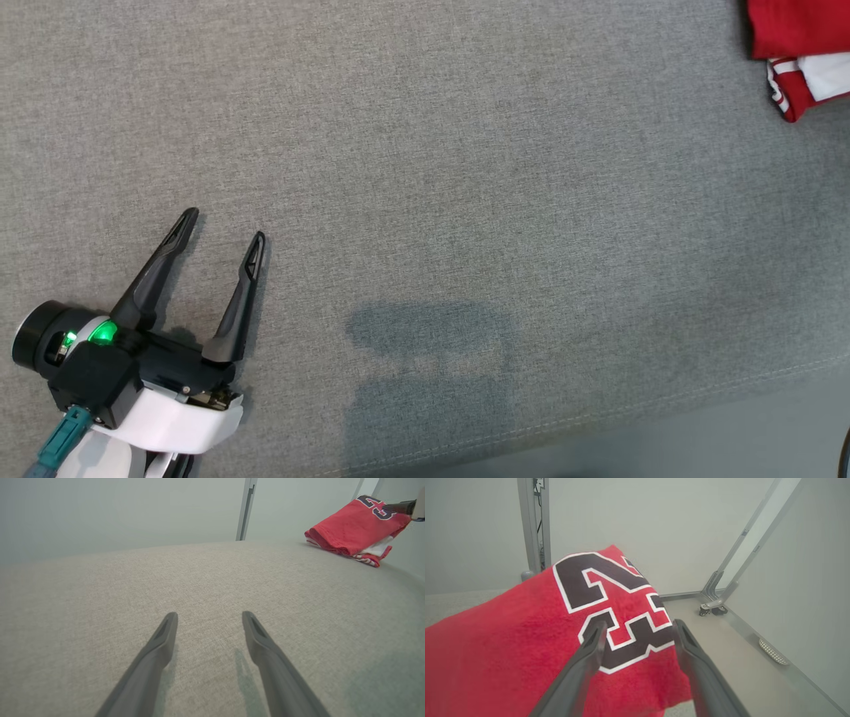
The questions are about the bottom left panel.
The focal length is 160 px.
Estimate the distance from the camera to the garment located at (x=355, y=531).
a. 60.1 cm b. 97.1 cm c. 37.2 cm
c
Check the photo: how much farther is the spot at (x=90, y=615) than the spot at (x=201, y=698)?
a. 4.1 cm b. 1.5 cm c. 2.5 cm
a
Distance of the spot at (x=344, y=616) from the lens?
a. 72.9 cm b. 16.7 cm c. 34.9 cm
b
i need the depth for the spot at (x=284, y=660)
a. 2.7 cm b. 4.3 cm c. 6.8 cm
c
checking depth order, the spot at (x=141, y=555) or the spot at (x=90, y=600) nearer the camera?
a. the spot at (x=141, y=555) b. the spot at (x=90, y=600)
b
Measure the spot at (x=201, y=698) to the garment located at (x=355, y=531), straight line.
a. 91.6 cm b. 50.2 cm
b
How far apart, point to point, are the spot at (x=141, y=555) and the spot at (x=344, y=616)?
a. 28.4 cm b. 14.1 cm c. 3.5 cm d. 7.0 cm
a
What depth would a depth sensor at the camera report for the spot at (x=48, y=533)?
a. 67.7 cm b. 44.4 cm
b
